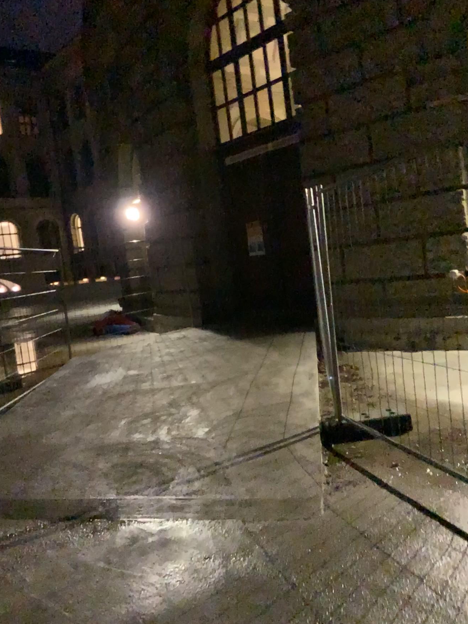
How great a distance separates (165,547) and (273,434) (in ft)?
5.34

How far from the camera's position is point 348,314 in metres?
4.23

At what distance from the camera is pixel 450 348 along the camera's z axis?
123 inches

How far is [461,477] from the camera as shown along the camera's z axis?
10.5 ft

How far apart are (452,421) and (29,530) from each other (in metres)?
2.49

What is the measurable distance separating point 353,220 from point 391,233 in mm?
504

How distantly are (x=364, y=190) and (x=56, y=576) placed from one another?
9.46ft

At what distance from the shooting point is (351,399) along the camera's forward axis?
14.6 feet

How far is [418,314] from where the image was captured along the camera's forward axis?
3.37 m

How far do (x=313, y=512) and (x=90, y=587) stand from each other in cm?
125

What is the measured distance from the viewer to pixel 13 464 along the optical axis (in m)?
4.47

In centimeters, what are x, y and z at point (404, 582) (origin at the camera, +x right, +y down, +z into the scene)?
(73, 116, 249)

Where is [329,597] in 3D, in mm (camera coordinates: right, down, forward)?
(399, 1191, 2425)

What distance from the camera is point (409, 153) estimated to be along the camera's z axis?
3207 millimetres

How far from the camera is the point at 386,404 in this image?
12.6 feet

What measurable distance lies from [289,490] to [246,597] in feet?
3.62

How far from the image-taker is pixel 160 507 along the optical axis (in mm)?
3493

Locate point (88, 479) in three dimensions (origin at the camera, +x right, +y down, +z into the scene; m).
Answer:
(-1.01, 1.16, 3.99)
